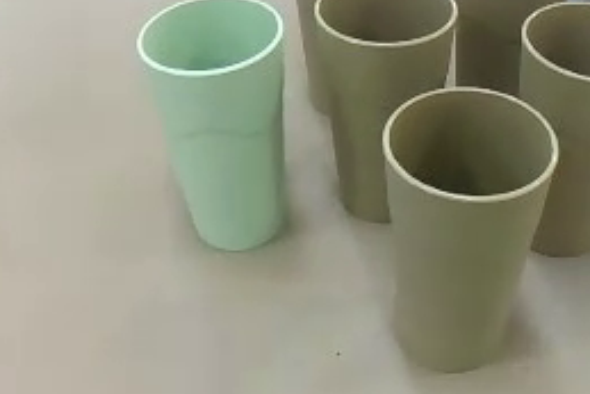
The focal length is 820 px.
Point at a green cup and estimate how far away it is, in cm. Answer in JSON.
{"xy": [215, 78], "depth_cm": 44.3}
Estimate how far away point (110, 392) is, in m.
0.49
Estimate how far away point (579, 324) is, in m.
0.53
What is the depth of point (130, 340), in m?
0.51
